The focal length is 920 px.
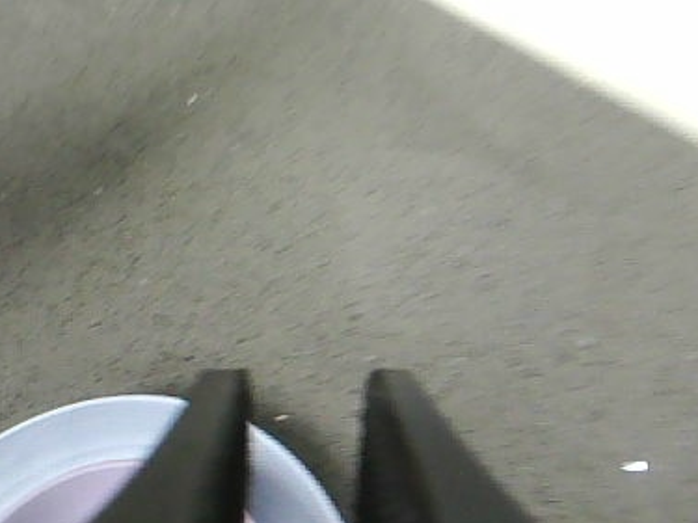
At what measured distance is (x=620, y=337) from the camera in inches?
19.67

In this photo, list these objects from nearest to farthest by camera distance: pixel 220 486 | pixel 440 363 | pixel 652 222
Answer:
pixel 220 486 < pixel 440 363 < pixel 652 222

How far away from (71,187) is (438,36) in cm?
25.4

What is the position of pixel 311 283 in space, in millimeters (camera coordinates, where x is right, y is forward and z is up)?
(-21, 522, -13)

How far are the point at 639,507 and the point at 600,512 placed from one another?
0.019m

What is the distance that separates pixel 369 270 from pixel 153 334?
0.412 feet

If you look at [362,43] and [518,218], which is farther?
[362,43]

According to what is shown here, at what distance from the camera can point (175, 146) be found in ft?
1.872

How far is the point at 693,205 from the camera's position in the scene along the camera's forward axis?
542mm

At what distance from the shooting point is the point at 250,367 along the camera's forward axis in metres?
0.493

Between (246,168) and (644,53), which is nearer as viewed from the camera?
(644,53)

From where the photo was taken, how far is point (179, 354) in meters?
0.495

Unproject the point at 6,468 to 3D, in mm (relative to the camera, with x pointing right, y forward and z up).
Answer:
(-164, 443, -99)

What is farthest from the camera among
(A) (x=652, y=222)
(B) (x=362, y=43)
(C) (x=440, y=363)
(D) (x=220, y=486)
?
(B) (x=362, y=43)

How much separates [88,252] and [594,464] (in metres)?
0.296

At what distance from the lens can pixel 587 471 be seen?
0.461 meters

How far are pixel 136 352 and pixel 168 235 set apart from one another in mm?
77

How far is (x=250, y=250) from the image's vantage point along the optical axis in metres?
0.532

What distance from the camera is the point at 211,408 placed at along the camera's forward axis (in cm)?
10.4

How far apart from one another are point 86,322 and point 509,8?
1.014ft

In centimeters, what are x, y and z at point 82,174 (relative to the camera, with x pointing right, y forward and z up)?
(-16.2, 55.5, 5.3)

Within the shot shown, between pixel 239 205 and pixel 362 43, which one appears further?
pixel 362 43

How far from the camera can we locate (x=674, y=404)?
1.570ft
